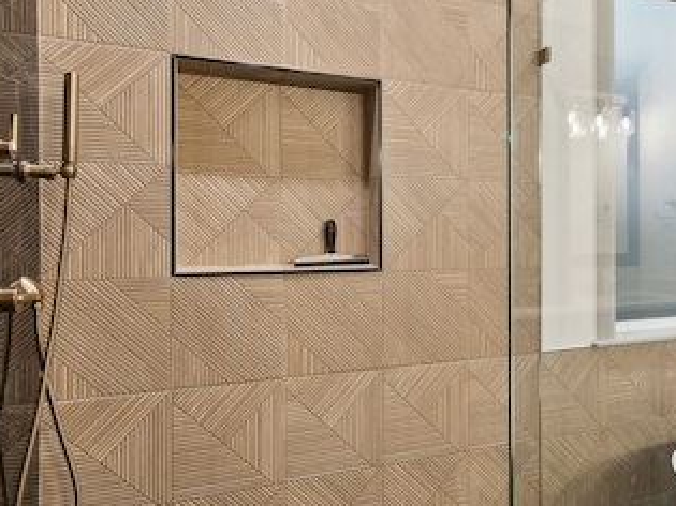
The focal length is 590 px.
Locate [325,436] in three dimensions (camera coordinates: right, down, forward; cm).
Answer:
(-2, 49, 162)

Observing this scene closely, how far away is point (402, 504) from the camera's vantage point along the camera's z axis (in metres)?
1.72

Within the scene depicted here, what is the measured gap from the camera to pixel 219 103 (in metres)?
1.57

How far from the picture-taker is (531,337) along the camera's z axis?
4.19 feet

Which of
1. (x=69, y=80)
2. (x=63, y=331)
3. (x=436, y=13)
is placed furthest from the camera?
(x=436, y=13)

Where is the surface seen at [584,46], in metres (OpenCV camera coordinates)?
(0.53, -0.44, 1.18)

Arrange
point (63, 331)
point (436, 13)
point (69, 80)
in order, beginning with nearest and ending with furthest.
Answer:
point (69, 80) < point (63, 331) < point (436, 13)

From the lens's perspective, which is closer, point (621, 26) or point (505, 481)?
point (621, 26)

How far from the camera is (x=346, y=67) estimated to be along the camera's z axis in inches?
62.6

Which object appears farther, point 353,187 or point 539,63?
point 353,187

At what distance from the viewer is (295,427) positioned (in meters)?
1.59

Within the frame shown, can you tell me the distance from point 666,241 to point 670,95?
30 cm

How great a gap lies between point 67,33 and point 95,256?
0.51 meters

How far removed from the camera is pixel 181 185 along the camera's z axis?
59.9 inches

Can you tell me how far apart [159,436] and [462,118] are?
1.18 metres

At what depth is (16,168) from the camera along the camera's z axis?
105 cm

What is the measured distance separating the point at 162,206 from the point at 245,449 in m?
0.64

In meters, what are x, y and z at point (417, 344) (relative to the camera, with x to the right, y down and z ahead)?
(0.24, 0.26, 1.71)

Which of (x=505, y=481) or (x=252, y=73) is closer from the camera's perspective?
(x=252, y=73)

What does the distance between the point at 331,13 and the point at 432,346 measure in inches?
38.7

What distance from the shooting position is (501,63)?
1762mm

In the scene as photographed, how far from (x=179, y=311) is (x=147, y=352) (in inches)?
4.5

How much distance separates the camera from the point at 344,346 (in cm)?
163
